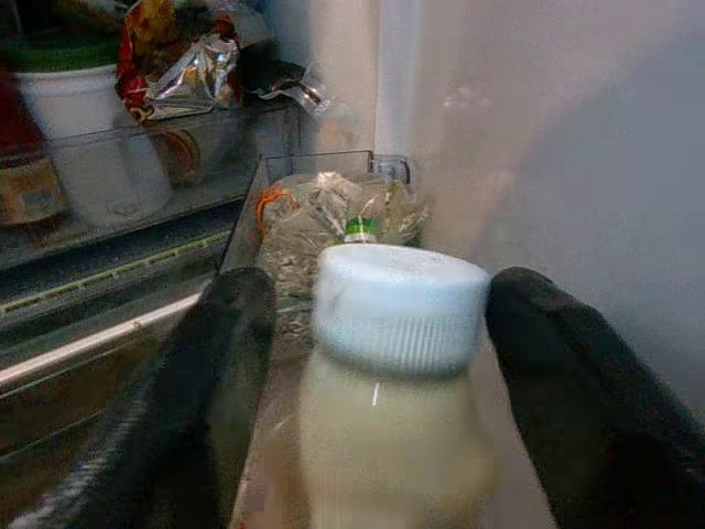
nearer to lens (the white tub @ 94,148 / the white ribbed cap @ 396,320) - The white ribbed cap
